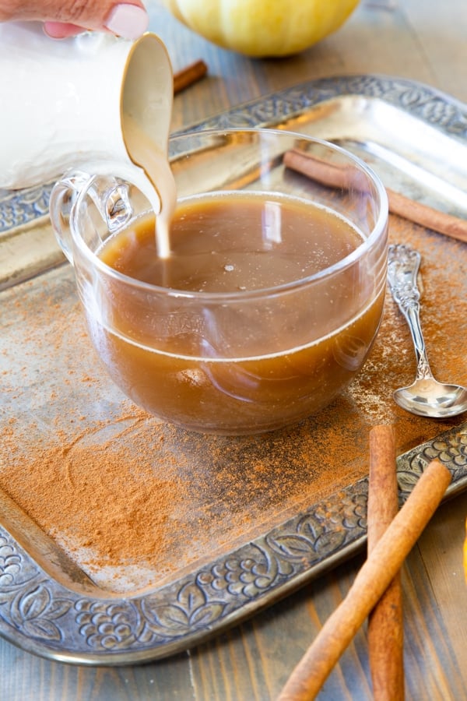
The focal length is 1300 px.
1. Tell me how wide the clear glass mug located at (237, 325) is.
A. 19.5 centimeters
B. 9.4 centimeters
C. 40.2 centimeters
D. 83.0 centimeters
B. 9.4 centimeters
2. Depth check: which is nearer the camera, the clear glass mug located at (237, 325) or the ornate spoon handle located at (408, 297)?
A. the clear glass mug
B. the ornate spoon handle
A. the clear glass mug
